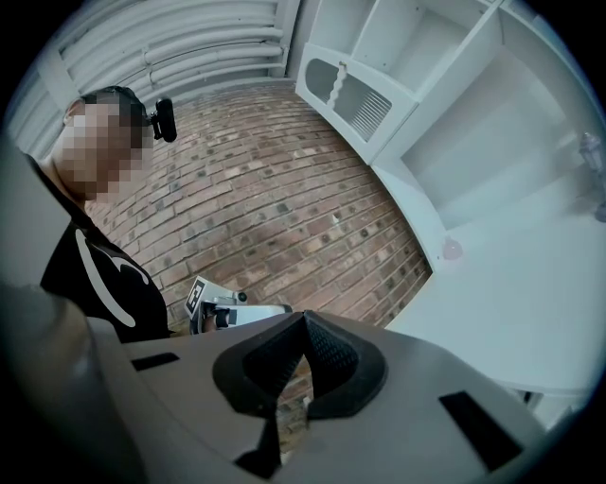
<question>For this image, determine the depth of pixel x=325, y=240.</question>
<answer>Depth: 20.7in.</answer>
<question>How far apart, point to point, are pixel x=356, y=297 and pixel x=353, y=218?</question>
<answer>The distance is about 12.5in.</answer>
<question>Need to know if pixel x=194, y=166 is further from the camera than pixel x=299, y=320.</question>
<answer>Yes.</answer>
<question>How far back from the lens is pixel x=392, y=189?</question>
<answer>Somewhere near 19.5in.</answer>
<question>Depth reading at pixel x=356, y=297?</question>
<answer>Looks like 19.4in.</answer>
<question>What depth would a depth sensor at the camera report for pixel x=353, y=218?</question>
<answer>22.9in or so.</answer>
<question>Tell me the distance between the camera and pixel x=177, y=308.</question>
<answer>13.8in, roughly.</answer>
